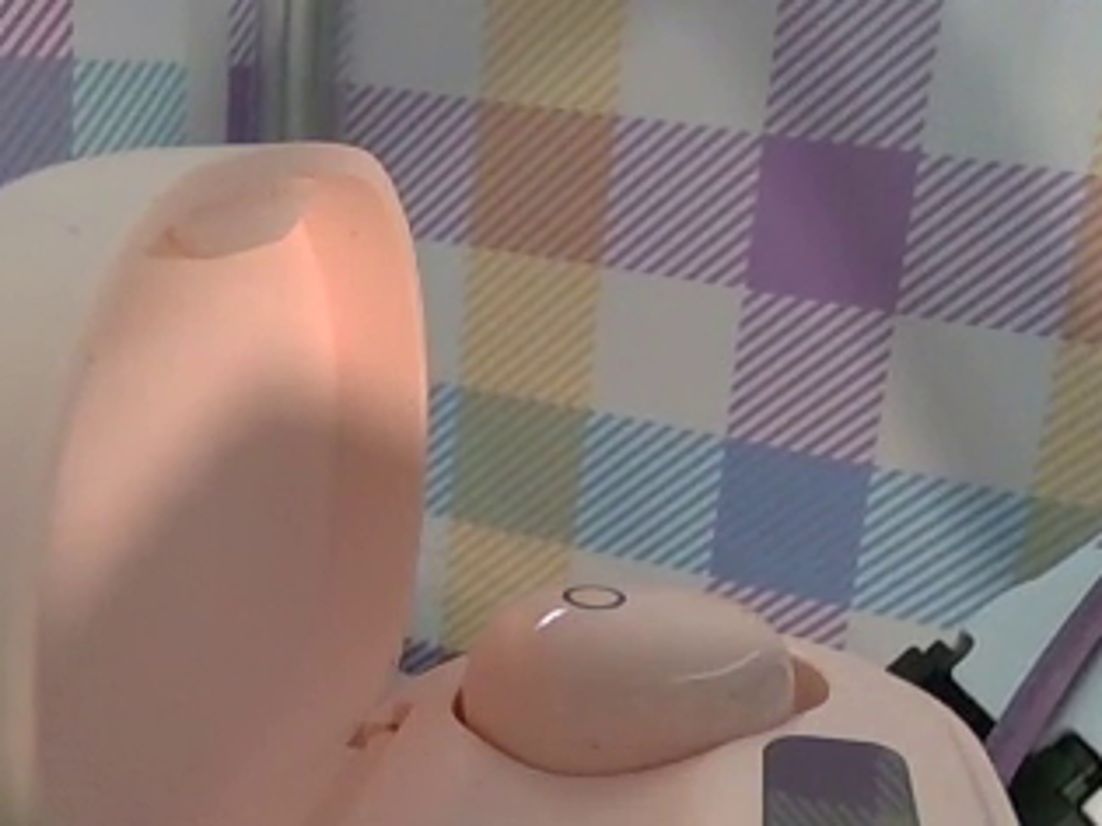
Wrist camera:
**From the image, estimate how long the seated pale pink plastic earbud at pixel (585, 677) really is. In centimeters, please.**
Around 2.0 cm

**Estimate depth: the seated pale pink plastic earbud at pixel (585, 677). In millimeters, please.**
Around 82 mm

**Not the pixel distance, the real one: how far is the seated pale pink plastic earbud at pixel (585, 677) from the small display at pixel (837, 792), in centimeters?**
Around 1.6 cm

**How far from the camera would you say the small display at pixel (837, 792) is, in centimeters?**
Around 7.8 cm

